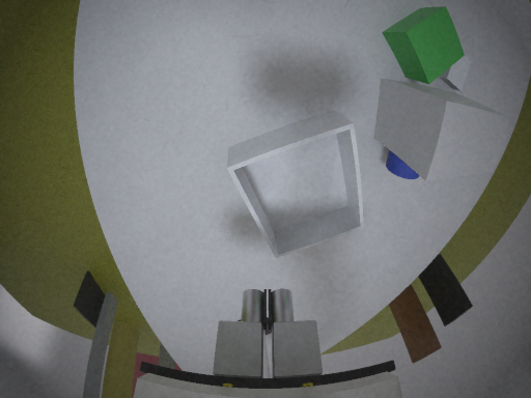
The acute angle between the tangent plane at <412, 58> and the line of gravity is 1°.
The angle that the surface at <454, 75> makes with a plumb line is 89°.
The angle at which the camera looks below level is 53°.
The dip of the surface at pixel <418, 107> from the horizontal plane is 90°.
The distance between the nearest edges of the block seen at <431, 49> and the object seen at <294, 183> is 8 centimeters.
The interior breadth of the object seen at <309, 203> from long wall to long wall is 9 centimeters.
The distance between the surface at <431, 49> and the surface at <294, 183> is 19 centimeters.
